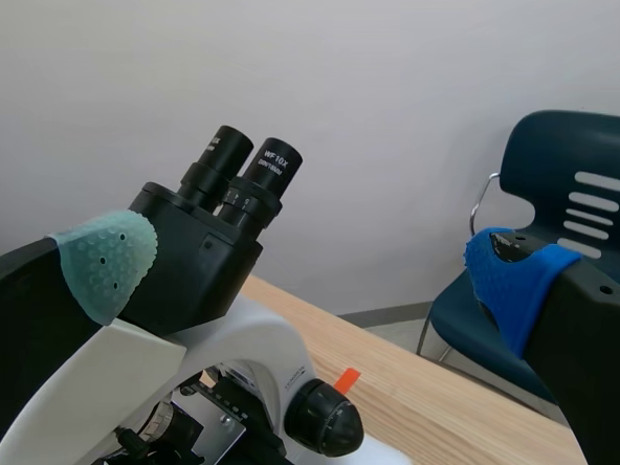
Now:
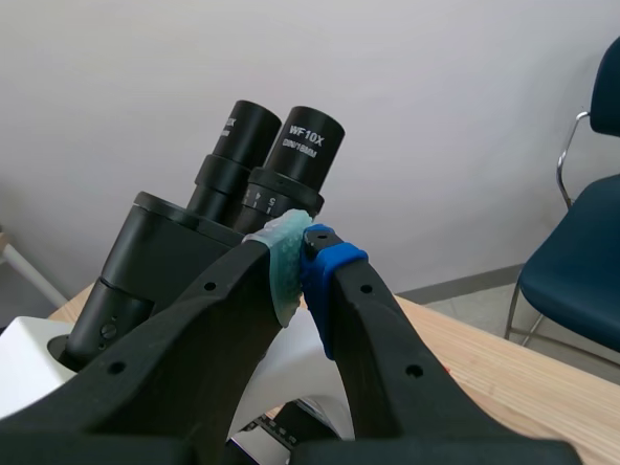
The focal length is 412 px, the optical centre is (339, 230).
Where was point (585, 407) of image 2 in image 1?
[465, 407]
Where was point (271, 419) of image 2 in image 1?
[209, 388]
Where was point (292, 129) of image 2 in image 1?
[266, 153]
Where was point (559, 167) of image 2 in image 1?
[472, 216]
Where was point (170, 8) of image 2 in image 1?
[139, 21]
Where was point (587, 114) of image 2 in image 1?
[497, 175]
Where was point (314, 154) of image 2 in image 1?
[280, 172]
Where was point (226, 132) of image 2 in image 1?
[211, 147]
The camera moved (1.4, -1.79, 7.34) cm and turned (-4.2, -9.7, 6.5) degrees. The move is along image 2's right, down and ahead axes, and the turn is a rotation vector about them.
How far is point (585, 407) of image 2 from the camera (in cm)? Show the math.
Same point in image 1: (465, 407)
Lens distortion: small
Corrected for the turn = (465, 407) rotated by (4.2, 9.7, -6.5) degrees = (560, 364)
Parallax in y = 364 - 407 = -43 px
Pixels from centre = 364 - 230 = 134 px
Depth = (focal length · move down - pixels from centre · move ahead) / parallax = (412 · (-1.79) - 134 · 7.34) / (-43) = (-737.48 - 983.56) / (-43) = -1721.04 / (-43) = 40.0 cm
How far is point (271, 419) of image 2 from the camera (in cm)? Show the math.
Same point in image 1: (209, 388)
Lens distortion: small
Corrected for the turn = (209, 388) rotated by (4.2, 9.7, -6.5) degrees = (300, 359)
Parallax in y = 359 - 419 = -60 px
Pixels from centre = 359 - 230 = 129 px
Depth = (focal length · move down - pixels from centre · move ahead) / parallax = (412 · (-1.79) - 129 · 7.34) / (-60) = (-737.48 - 946.86) / (-60) = -1684.34 / (-60) = 28.1 cm
